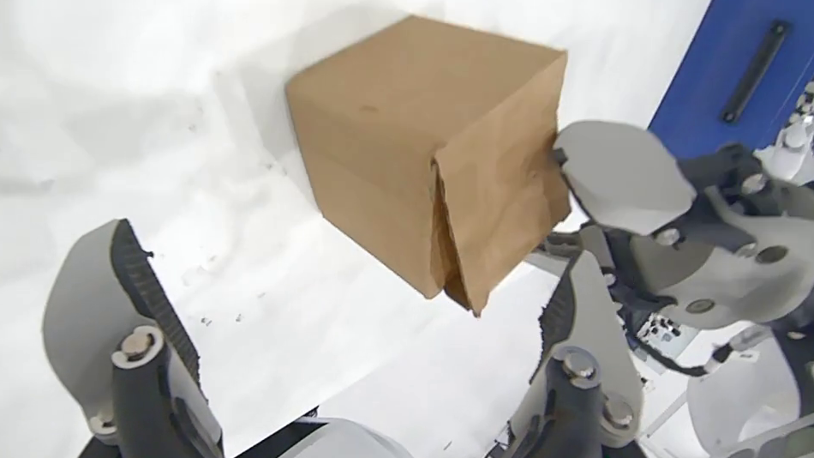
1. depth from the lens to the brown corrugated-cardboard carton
135 mm
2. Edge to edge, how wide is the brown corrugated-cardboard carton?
125 mm
